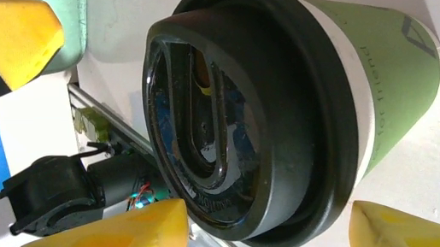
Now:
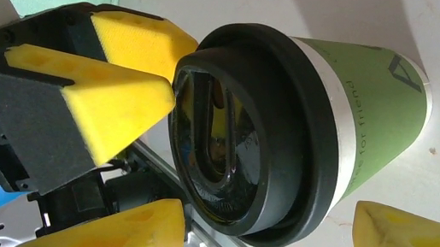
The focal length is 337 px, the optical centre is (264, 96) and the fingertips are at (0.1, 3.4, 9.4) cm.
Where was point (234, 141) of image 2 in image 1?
[225, 129]
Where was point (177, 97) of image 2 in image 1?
[151, 76]
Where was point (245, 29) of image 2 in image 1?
out of view
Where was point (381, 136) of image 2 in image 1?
[399, 112]
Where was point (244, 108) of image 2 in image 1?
[237, 86]
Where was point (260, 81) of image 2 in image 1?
[256, 50]
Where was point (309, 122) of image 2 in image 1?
[322, 101]
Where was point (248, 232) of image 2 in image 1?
[248, 237]
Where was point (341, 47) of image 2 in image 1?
[347, 7]
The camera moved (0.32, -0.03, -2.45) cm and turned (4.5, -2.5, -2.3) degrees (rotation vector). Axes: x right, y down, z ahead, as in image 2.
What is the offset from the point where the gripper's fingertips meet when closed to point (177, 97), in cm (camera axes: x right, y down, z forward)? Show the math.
In image 1: (151, 76)
Lens distortion: small
Without the rotation = (151, 76) rotated by (-4.5, 2.5, 2.3) degrees = (168, 98)
Disparity in x = 168 - 177 = -9 px, too small to triangulate
Depth by eye ≈ 13.6 cm
Right of the camera = (x - centre x) * depth / focal length = (177 - 264) * 13.6 / 337 = -3.5 cm
Down from the camera = (y - centre y) * depth / focal length = (97 - 96) * 13.6 / 337 = 0.0 cm
Offset = (right, down, depth) - fingertips = (-3.5, 0.0, 13.6) - (0.1, 3.4, 9.4) = (-3.6, -3.4, 4.2) cm
Would closing now pinch that exact spot? no
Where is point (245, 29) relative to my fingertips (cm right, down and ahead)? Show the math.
In image 1: out of view, so can't triangulate
Depth by eye ≈ 12.2 cm
Right of the camera = (x - centre x) * depth / focal length = (245 - 264) * 12.2 / 337 = -0.7 cm
Down from the camera = (y - centre y) * depth / focal length = (29 - 96) * 12.2 / 337 = -2.4 cm
Offset = (right, down, depth) - fingertips = (-0.7, -2.4, 12.2) - (0.1, 3.4, 9.4) = (-0.8, -5.8, 2.8) cm
Would closing now pinch that exact spot? no
